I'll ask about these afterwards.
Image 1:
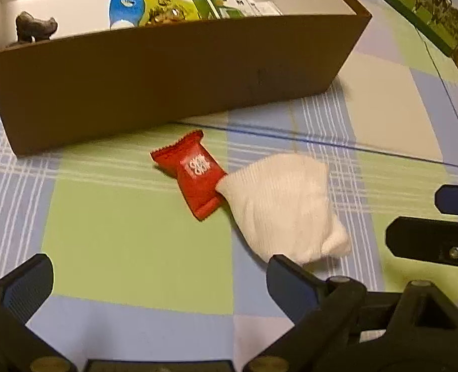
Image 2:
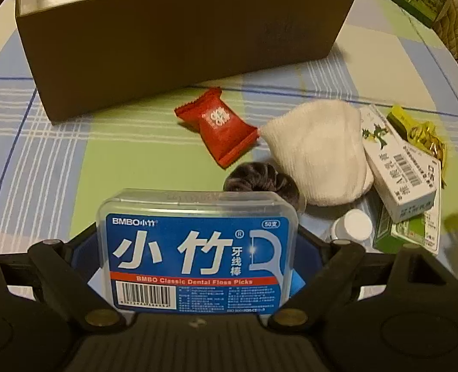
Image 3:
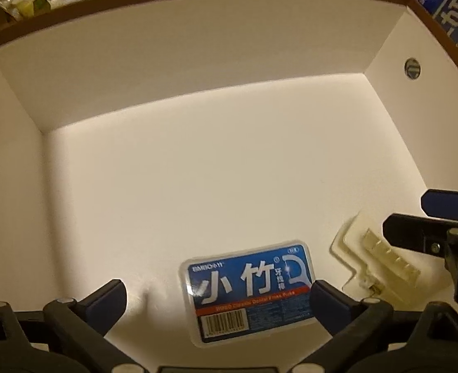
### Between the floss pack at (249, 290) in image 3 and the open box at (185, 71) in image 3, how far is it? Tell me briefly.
They're about 0.171 metres apart.

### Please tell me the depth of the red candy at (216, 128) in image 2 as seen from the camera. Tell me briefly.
0.271 metres or so.

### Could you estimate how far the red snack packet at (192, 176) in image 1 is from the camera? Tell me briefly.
Looks like 0.298 metres.

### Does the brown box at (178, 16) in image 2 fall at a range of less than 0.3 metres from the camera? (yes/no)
Yes

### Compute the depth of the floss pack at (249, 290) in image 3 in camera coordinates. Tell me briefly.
Its depth is about 0.176 metres.

